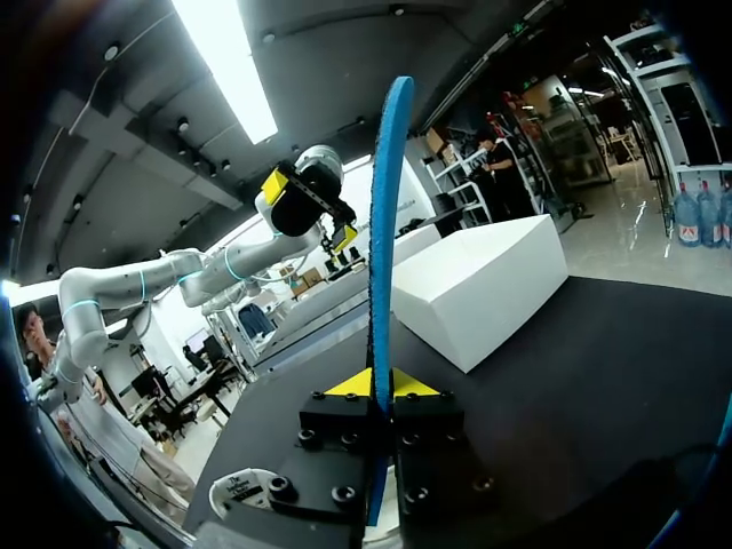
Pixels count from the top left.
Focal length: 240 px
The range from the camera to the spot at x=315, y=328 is 1.145 m.
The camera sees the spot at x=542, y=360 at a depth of 0.272 m.
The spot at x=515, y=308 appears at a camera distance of 0.355 m.
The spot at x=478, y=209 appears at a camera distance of 4.357 m.
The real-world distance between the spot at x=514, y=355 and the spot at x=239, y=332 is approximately 2.116 m.
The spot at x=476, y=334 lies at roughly 0.340 m from the camera.
